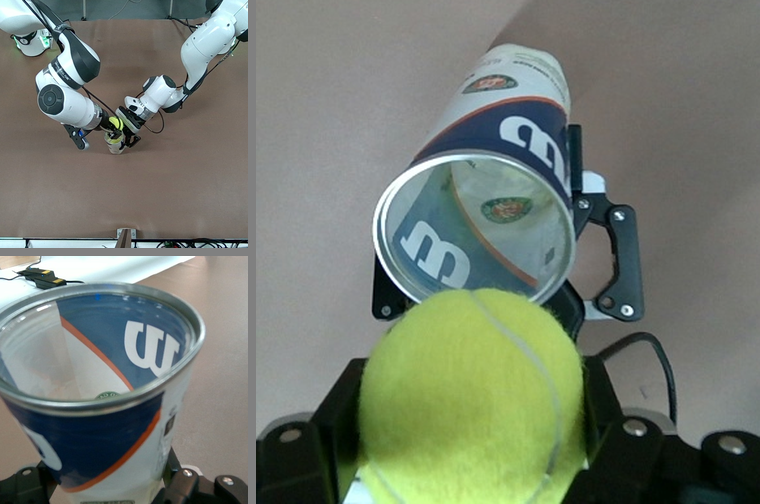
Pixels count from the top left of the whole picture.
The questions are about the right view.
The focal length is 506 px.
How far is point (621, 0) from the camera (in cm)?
33.7
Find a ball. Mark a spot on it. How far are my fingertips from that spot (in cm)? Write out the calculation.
Where the fingertips would meet: pixel (475, 377), depth ≈ 16.4 cm
Ball: pixel (470, 393), depth ≈ 12.3 cm
Forward = object depth − fingertip depth = 12.3 − 16.4 = -4.1 cm
Right of the fingertips ≈ 0.1 cm
Down from the fingertips ≈ -1.1 cm
Distance = √(forward² + right² + down²) = √((-4.1)² + 0.1² + (-1.1)²) = 4.2 cm
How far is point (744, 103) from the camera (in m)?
0.362
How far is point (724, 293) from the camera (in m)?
0.441
